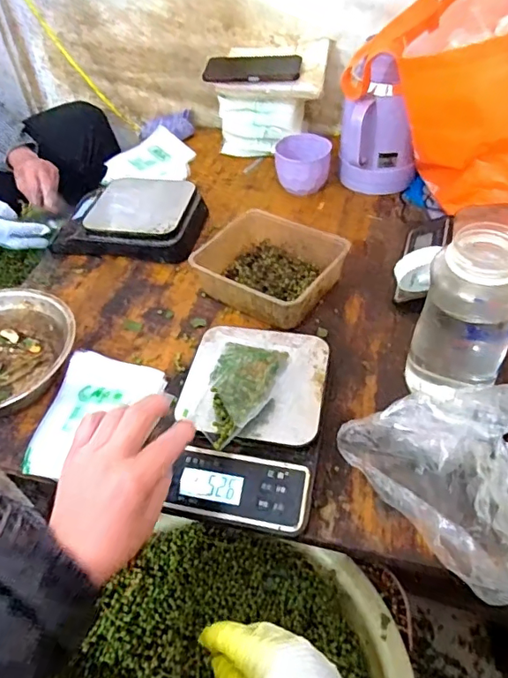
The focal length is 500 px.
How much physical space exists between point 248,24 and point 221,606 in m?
0.916

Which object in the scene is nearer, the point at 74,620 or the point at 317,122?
the point at 74,620

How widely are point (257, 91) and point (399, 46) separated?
0.848 ft

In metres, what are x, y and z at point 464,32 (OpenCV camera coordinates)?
(0.274, -0.399, 0.656)

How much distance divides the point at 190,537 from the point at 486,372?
0.363 metres

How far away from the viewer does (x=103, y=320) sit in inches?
26.98

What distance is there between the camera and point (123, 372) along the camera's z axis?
0.597 metres

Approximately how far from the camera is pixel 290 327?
0.626 metres

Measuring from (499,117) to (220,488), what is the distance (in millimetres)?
543

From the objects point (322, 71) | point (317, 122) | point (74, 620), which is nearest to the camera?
point (74, 620)

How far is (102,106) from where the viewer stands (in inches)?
41.47

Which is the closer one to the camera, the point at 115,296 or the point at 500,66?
the point at 500,66

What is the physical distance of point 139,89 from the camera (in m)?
1.045

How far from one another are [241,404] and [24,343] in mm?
336

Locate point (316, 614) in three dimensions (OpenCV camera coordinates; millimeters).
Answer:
(65, 289, 528)

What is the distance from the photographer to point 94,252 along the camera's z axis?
77.8 centimetres

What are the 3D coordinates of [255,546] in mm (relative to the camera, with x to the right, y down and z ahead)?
(1, 230, 562)

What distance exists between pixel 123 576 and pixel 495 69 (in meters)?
0.695

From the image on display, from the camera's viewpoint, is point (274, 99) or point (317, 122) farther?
point (317, 122)

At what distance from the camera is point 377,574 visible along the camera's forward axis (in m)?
0.533

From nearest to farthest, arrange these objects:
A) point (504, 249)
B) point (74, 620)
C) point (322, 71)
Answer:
point (74, 620), point (504, 249), point (322, 71)

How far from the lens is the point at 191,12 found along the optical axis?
89.5 centimetres

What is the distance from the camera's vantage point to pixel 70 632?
12.88 inches
